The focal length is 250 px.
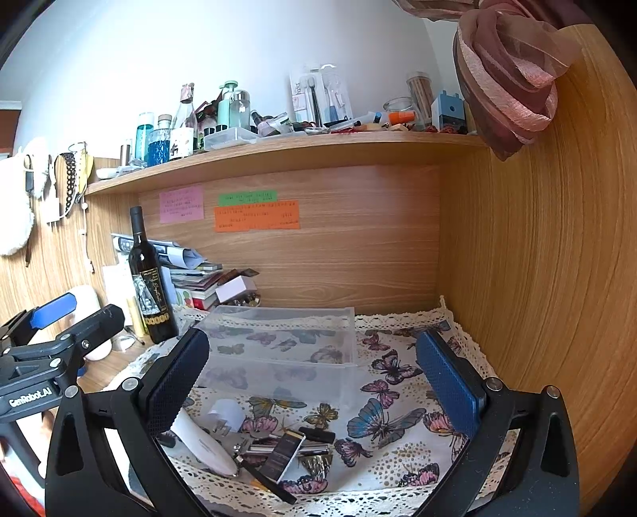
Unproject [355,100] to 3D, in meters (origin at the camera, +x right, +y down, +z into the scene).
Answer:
(0.097, -0.374, 0.466)

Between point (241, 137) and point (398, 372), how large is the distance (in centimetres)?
40.7

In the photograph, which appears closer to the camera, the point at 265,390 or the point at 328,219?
the point at 265,390

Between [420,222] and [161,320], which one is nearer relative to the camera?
[161,320]

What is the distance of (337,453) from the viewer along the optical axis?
0.209m

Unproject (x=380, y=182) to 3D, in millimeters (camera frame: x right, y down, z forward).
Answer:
(143, -173, 489)

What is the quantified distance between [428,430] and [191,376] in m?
0.261

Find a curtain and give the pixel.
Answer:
(505,79)

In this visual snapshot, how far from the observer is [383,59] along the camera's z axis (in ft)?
1.398

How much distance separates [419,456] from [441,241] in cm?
43.1

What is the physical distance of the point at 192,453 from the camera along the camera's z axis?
7.24 inches

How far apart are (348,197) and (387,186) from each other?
9.0 centimetres

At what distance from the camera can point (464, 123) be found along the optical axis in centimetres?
29.9

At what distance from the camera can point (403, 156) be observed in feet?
1.258

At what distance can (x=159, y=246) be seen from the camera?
1.477 ft

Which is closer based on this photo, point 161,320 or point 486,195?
point 486,195

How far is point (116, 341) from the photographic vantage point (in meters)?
0.421

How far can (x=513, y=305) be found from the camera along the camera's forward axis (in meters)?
0.232
